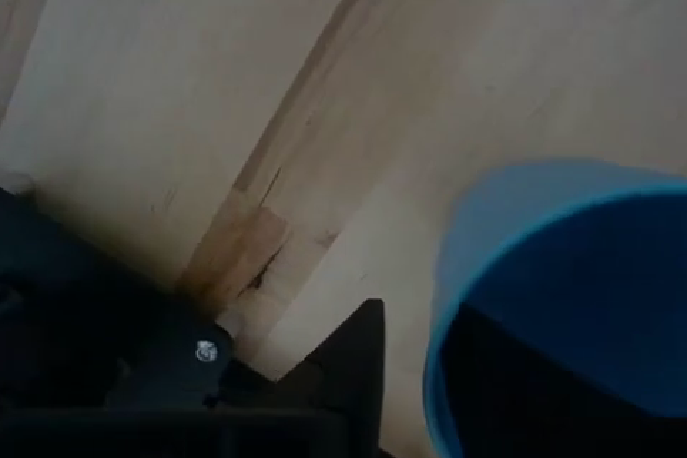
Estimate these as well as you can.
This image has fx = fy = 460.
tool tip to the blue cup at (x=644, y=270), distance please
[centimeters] Approximately 8.0 centimeters
